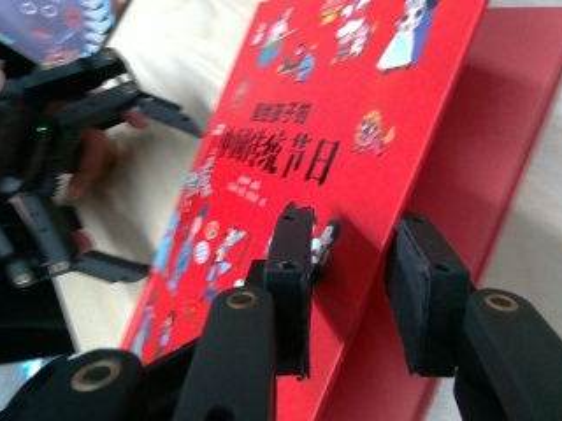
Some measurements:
Camera-wise, the red cover at (353, 106) or the spot at pixel (297, 320), which is closer?
(a) the red cover at (353, 106)
(b) the spot at pixel (297, 320)
=> b
What is the depth value of the spot at pixel (336, 328)?
(a) 92 millimetres
(b) 195 millimetres
=> a
Please estimate how far the red cover at (353, 106) lies from the spot at pixel (151, 239).
(a) 104 millimetres
(b) 192 millimetres
=> b
If I'm looking through this camera, how far away is the spot at pixel (452, 265)?
(a) 38 millimetres
(b) 69 millimetres
=> b
Distance between the spot at pixel (452, 265) and the spot at pixel (336, 328) please
(a) 11 millimetres
(b) 35 millimetres
(c) 19 millimetres
=> b
What's the spatial distance between the spot at pixel (461, 200) and the spot at pixel (341, 185)?
(a) 33 millimetres
(b) 64 millimetres
(c) 250 millimetres
(d) 127 millimetres
=> b
